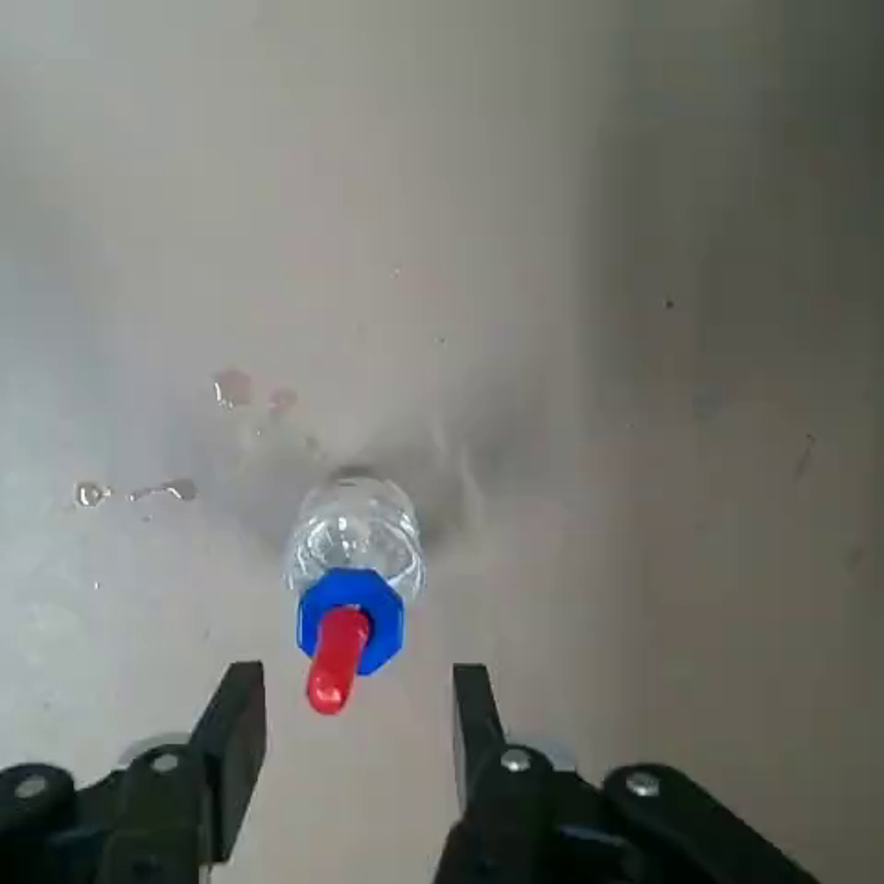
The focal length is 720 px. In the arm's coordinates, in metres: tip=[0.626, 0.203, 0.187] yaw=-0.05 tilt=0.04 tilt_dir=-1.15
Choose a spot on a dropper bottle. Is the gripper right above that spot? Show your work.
Dropper bottle: at (358, 553)
Where the gripper would land: (370, 575)
Offset right in the picture: about -0.005 m
Offset up in the picture: about 0.001 m
Picture right, in the arm's axes = (cos(yaw), sin(yaw)) = (cos(-0.05), sin(-0.05)) = (0.999, -0.050)
Picture up, in the arm's axes = (-sin(yaw), cos(yaw)) = (0.050, 0.999)
Move = offset right * picture right + offset up * picture up = -0.005 * (0.999, -0.050) + 0.001 * (0.050, 0.999) = (-0.005, 0.001) m
Target = tip + move = (0.626, 0.203) + (-0.005, 0.001) = (0.621, 0.204) m
Distance to move = sqrt((-0.005)^2 + 0.001^2) = 0.005 m
Lined up (within 0.02 m)? 0.005 < 0.02, so yes
